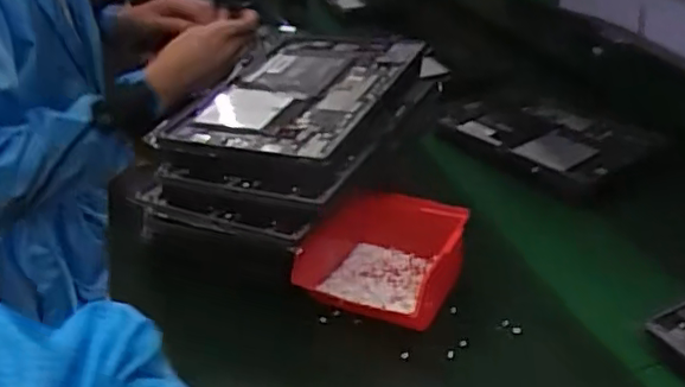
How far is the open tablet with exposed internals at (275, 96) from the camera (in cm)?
70.5
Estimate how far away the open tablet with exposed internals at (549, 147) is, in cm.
91.8
